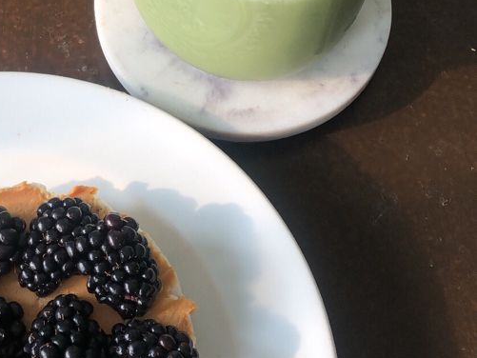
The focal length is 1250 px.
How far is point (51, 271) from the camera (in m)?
0.372
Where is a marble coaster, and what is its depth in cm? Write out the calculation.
Position in the image: (234, 95)
Edge pixels: (102, 49), (363, 86)
Apparent size = sqrt((363 - 102)^2 + (86 - 49)^2) = 264 px
True size: about 8.7 cm
Depth = focal length * true size / apparent size = 1250 * 8.7 / 264 = 41.2 cm
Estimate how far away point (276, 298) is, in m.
0.378
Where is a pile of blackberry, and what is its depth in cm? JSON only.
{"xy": [20, 354], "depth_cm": 37.1}
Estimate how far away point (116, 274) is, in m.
0.366
